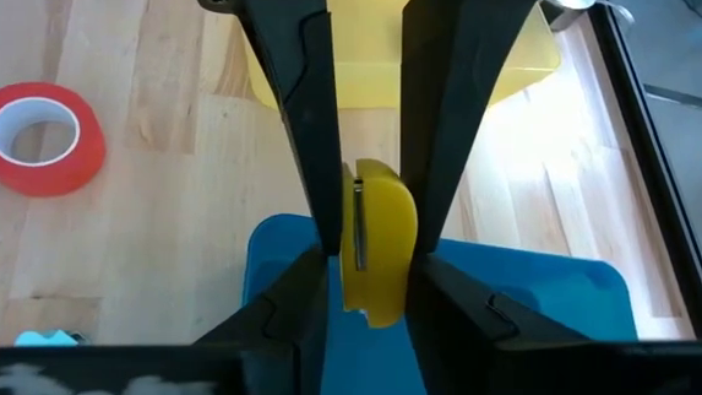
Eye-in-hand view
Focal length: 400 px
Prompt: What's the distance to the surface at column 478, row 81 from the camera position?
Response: In camera coordinates, the surface at column 478, row 81 has a depth of 8.6 cm.

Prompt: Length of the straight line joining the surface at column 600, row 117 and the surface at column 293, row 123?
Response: Between the surface at column 600, row 117 and the surface at column 293, row 123, the distance is 47.1 cm.

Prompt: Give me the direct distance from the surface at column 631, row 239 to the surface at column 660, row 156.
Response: The surface at column 660, row 156 lies at a distance from the surface at column 631, row 239 of about 11.2 cm.

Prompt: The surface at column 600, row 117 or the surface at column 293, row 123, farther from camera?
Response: Between the surface at column 600, row 117 and the surface at column 293, row 123, the one lying at greater depth is the surface at column 600, row 117.

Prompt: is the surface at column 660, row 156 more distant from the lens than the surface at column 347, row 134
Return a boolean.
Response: true

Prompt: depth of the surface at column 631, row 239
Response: From where the picture was taken, the surface at column 631, row 239 is about 39.7 cm away.

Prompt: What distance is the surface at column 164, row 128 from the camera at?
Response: The surface at column 164, row 128 has a depth from the camera of 26.5 cm.

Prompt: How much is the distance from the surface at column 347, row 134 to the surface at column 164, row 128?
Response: In the real scene, the surface at column 347, row 134 and the surface at column 164, row 128 are separated by 13.4 cm, point to point.

